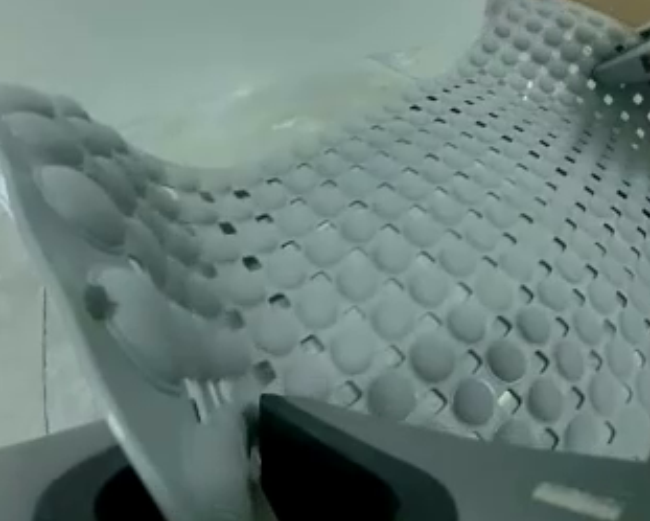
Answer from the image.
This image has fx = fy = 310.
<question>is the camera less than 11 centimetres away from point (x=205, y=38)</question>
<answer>no</answer>
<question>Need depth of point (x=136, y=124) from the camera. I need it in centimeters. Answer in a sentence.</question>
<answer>The camera's distance to point (x=136, y=124) comes out to 27.0 centimetres.</answer>
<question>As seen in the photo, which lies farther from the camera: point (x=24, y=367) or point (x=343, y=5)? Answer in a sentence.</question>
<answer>Given point (x=24, y=367) and point (x=343, y=5), the farther one from the lens is point (x=343, y=5).</answer>
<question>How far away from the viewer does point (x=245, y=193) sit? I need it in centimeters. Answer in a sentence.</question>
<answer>From where the picture was taken, point (x=245, y=193) is about 18.7 centimetres away.</answer>
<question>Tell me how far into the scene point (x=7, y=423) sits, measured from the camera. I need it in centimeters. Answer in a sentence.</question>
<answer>From the lens, point (x=7, y=423) is about 10.2 centimetres away.</answer>
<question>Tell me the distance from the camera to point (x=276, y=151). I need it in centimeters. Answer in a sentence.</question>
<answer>The estimated depth of point (x=276, y=151) from the camera is 23.8 centimetres.</answer>
